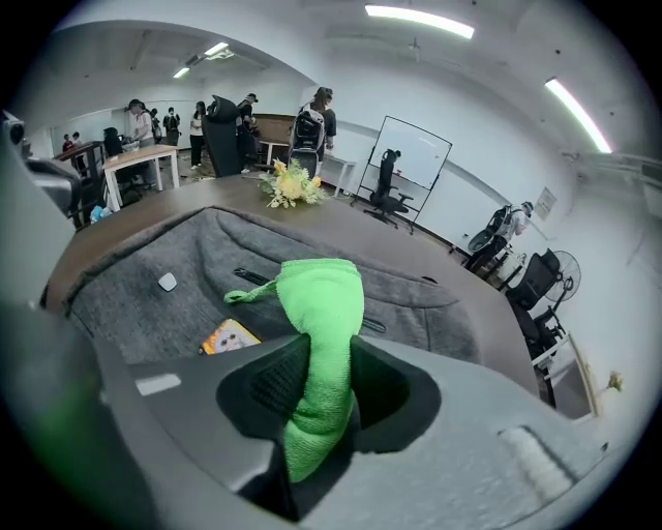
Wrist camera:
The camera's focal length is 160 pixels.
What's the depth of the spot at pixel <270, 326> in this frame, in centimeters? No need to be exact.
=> Around 13 centimeters.
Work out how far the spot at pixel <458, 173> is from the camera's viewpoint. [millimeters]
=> Around 2138 millimeters.
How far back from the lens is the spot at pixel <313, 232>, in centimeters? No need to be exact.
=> Around 36 centimeters.
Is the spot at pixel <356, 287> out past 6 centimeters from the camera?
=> Yes.
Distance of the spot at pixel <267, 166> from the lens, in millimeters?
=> Around 1225 millimeters.
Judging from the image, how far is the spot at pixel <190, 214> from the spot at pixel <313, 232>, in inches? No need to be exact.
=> Around 10 inches.
